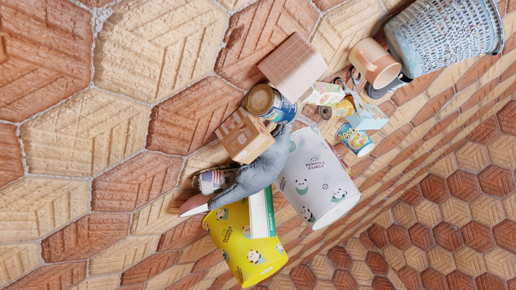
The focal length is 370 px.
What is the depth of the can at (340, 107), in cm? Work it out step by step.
Opposite edges: (319, 114), (354, 103)
Real span ~ 10.7 cm
Span in pixels = sqrt((354 - 319)**2 + (114 - 103)**2) = 37 px
Distance from the camera = focal length * real span / span in pixels = 370 * 10.7 / 37 = 107.0 cm
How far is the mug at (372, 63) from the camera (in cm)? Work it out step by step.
Opposite edges: (355, 44), (392, 81)
Real span ~ 12.8 cm
Span in pixels = sqrt((392 - 355)**2 + (81 - 44)**2) = 52 px
Distance from the camera = focal length * real span / span in pixels = 370 * 12.8 / 52 = 91.1 cm
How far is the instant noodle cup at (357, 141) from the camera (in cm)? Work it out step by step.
Opposite edges: (341, 125), (369, 151)
Real span ~ 13.3 cm
Span in pixels = sqrt((369 - 341)**2 + (151 - 125)**2) = 38 px
Distance from the camera = focal length * real span / span in pixels = 370 * 13.3 / 38 = 129.5 cm
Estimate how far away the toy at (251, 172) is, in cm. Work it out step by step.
Opposite edges: (294, 119), (211, 210)
Real span ~ 32.5 cm
Span in pixels = sqrt((294 - 211)**2 + (210 - 119)**2) = 123 px
Distance from the camera = focal length * real span / span in pixels = 370 * 32.5 / 123 = 97.8 cm
